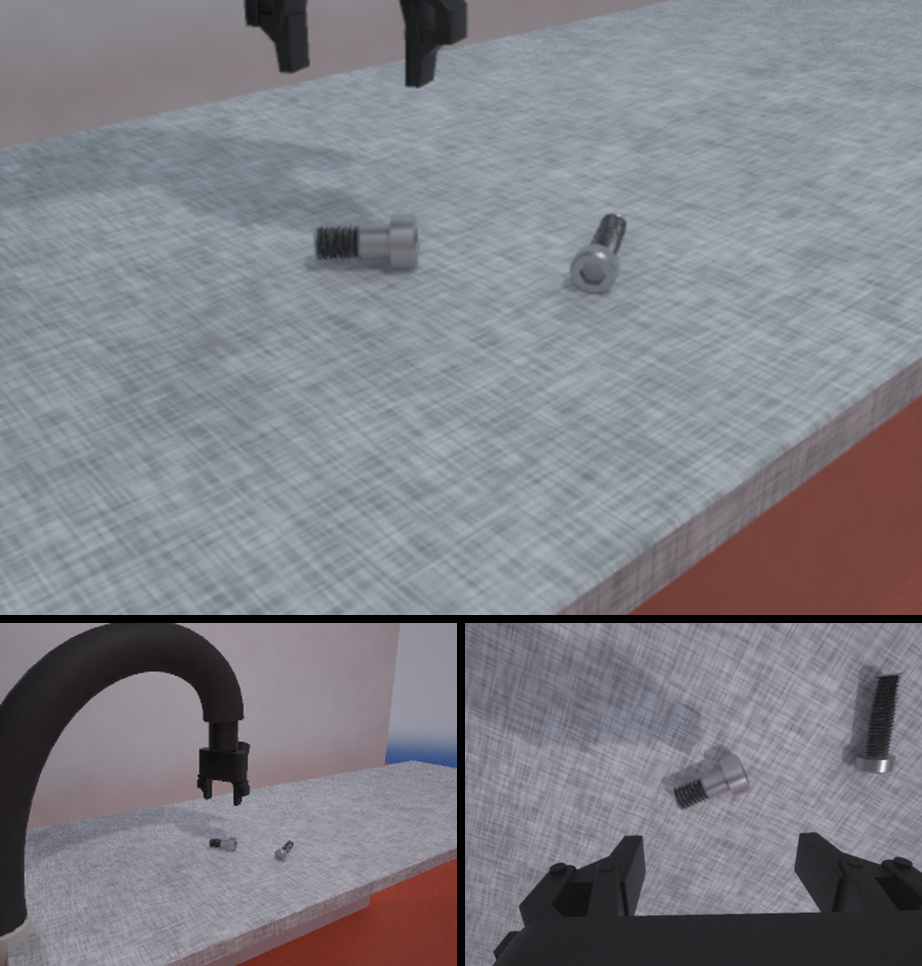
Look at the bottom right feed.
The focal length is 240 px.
I want to know how far the surface at (872, 732) is from the bolt @ (714, 784). Give it in m. Roughly is fine.
Around 0.12 meters.
Checking: how far is the bolt @ (714, 784) from my camera right now in m? Roughly is fine.
The bolt @ (714, 784) sits about 0.18 meters away.
Please tell me the depth of the surface at (660, 738) as seen from the camera. Give it in m. Roughly is fine.
It's roughly 0.19 meters from the lens.
